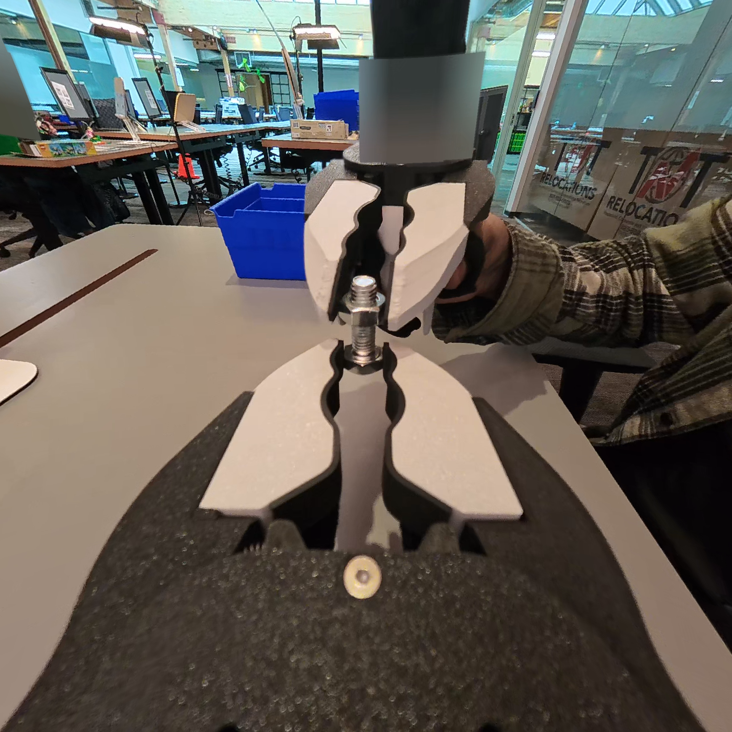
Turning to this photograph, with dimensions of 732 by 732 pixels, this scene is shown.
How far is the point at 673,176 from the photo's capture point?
2.075 m

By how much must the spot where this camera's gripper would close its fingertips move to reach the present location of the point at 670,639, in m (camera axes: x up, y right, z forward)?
(-0.151, 0.158, 0.015)

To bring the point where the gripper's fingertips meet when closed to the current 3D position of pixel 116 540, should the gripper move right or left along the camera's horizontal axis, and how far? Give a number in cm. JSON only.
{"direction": "left", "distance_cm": 4.5}

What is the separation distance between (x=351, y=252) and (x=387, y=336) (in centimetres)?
24.0

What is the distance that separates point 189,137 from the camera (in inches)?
101.72

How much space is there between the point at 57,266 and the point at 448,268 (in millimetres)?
665

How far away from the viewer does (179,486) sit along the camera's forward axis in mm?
66

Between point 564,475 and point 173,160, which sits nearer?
point 564,475

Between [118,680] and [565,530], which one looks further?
[565,530]

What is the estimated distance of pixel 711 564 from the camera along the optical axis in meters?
0.222

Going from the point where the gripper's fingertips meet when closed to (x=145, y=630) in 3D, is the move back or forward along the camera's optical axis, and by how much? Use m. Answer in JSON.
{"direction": "back", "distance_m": 0.101}

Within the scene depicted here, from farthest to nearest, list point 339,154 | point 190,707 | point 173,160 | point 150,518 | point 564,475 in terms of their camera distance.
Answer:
point 173,160 → point 339,154 → point 564,475 → point 150,518 → point 190,707

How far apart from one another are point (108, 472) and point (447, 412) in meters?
0.255

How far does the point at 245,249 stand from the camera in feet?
1.471

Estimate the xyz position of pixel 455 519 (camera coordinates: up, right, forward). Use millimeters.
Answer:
(-31, 18, 63)

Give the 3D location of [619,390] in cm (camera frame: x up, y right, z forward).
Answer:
(-10.8, 111.9, 135.5)

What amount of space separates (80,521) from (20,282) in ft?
1.525

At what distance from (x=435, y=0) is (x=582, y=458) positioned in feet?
0.961

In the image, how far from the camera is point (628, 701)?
0.039 metres

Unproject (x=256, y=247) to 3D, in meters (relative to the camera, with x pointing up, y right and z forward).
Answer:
(0.172, -0.159, 0.446)

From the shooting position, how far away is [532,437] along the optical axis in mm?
259

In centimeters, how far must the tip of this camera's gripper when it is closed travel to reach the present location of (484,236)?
12.2

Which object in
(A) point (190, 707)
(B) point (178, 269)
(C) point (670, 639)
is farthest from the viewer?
(B) point (178, 269)

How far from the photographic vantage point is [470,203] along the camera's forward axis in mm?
135

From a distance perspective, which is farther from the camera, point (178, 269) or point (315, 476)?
point (178, 269)

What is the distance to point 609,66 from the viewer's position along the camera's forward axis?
2.799m

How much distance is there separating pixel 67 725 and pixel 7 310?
55.7 centimetres
